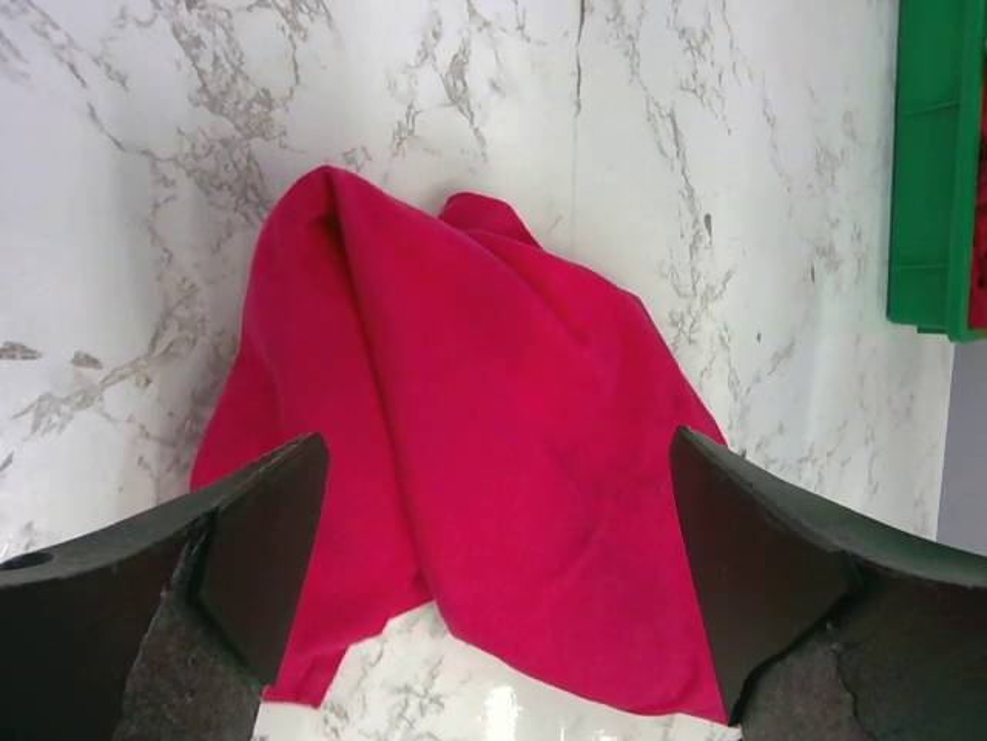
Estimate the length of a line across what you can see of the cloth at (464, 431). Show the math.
Physical size ≈ 19.8 cm
Edges: (457, 634), (474, 194)
Size in the image = √((474 − 457)² + (634 − 194)²) = 440 px
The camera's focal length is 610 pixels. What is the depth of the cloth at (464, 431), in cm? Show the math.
Depth = focal length × physical size ÷ size in the image = 610 × 19.8 ÷ 440 = 27.4 cm
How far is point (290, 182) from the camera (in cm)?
24.0
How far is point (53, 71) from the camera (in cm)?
19.6
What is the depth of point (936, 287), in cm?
48.4
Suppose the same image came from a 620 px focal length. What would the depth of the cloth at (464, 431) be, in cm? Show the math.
Depth = focal length × physical size ÷ size in the image = 620 × 19.8 ÷ 440 = 27.9 cm
